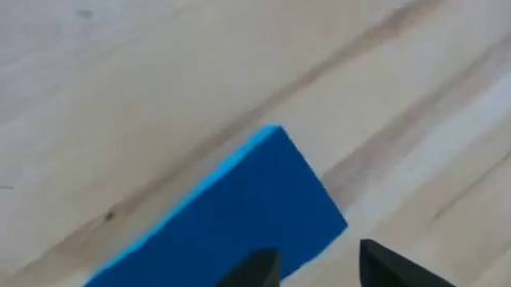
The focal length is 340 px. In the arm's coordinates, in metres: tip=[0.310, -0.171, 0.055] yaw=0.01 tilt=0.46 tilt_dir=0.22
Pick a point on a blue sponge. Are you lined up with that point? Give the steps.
Blue sponge: at (259, 206)
Spot straight below the gripper: (270, 217)
Offset right in the picture: about -0.005 m
Offset up in the picture: about 0.006 m
Picture right, in the arm's axes = (cos(yaw), sin(yaw)) = (cos(0.01), sin(0.01)) = (1.000, 0.010)
Picture up, in the arm's axes = (-sin(yaw), cos(yaw)) = (-0.010, 1.000)
Move = offset right * picture right + offset up * picture up = -0.005 * (1.000, 0.010) + 0.006 * (-0.010, 1.000) = (-0.005, 0.006) m
New position = tip + move = (0.310, -0.171) + (-0.005, 0.006) = (0.305, -0.165) m
Distance to move = sqrt((-0.005)^2 + 0.006^2) = 0.008 m
Lined up (within 0.02 m)? 0.008 < 0.02, so yes
